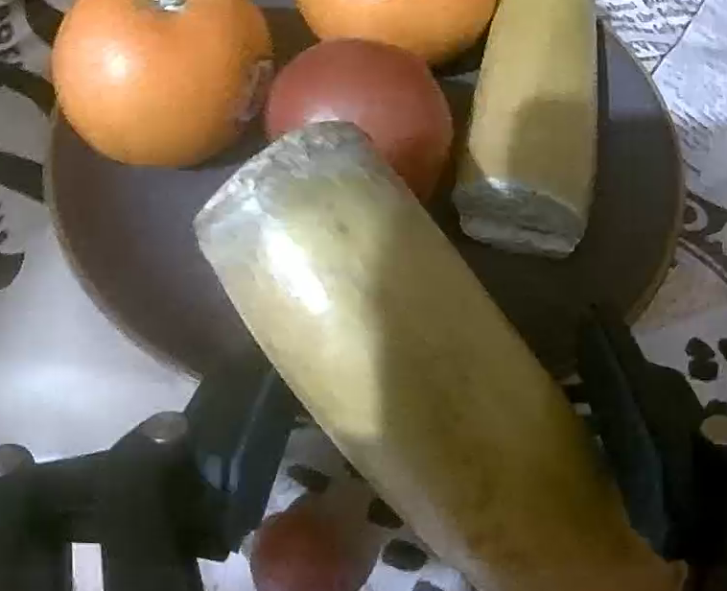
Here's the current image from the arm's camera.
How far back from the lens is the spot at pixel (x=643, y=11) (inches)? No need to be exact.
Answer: 9 inches.
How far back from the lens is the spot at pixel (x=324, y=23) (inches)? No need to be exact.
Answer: 6 inches.
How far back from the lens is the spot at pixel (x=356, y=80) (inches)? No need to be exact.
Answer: 5 inches.
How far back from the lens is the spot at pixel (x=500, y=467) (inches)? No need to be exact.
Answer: 4 inches.
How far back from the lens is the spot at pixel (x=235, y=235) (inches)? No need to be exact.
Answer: 4 inches.
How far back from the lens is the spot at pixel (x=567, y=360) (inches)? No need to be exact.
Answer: 5 inches.
